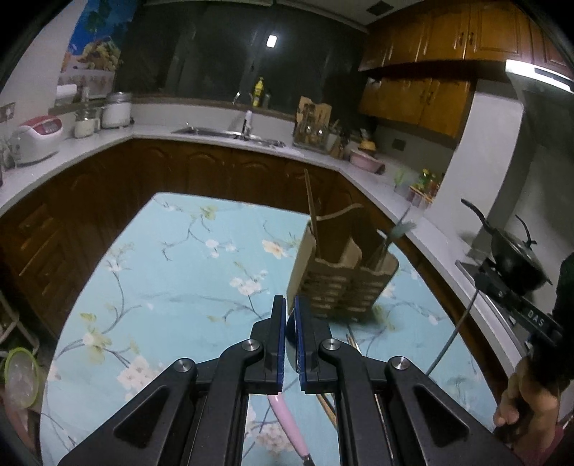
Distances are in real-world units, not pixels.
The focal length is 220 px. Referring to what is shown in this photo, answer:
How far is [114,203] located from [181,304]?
124.2cm

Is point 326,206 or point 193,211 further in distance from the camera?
point 326,206

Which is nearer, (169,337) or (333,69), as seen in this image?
(169,337)

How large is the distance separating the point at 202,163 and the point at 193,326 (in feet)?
4.06

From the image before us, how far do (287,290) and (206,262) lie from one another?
0.16 m

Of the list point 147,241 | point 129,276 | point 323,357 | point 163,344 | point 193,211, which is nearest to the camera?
point 323,357

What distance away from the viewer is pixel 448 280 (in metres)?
0.55

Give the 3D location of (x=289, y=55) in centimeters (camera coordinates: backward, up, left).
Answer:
(-142.7, 169.6, 0.6)

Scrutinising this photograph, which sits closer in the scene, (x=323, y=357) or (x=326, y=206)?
(x=323, y=357)

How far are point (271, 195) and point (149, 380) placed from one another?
1.38 meters

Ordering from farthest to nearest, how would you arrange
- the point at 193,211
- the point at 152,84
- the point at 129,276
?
1. the point at 152,84
2. the point at 193,211
3. the point at 129,276

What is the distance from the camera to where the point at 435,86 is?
824 millimetres

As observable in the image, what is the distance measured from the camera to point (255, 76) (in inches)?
59.23

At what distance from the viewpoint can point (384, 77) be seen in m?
1.30

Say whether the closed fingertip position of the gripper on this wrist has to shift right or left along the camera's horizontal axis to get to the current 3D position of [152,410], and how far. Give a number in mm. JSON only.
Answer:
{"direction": "left", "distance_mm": 42}

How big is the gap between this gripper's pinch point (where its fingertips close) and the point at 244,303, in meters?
0.23

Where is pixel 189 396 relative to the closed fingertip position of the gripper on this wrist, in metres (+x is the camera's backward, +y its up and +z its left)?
(0.077, -0.013, 0.032)

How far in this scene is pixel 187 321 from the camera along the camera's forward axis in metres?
0.28

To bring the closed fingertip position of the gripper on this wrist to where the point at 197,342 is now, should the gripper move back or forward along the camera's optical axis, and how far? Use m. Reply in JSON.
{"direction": "forward", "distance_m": 0.132}

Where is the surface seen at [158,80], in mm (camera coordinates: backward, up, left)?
(-1324, 1524, 1215)

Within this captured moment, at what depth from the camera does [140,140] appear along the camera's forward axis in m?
1.06

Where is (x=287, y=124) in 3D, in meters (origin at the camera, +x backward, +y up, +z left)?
(-1.679, 1.027, 0.021)

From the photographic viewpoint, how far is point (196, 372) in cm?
6.3

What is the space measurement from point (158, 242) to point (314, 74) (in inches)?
78.29

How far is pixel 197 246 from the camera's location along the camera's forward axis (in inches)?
16.89

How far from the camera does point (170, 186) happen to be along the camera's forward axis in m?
1.29

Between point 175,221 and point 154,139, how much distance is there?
105.1 centimetres
